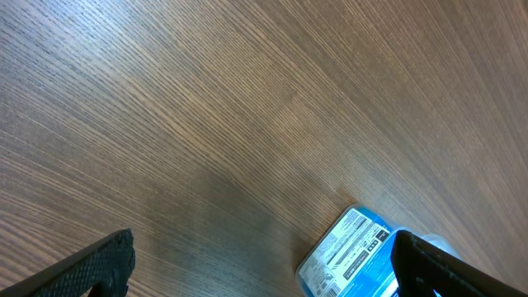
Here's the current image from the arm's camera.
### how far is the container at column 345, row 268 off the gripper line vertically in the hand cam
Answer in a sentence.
Jog 14.9 centimetres down.

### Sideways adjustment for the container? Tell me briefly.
About 8.0 centimetres right, I think.

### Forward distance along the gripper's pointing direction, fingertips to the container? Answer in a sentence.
The container is 11.4 centimetres ahead.

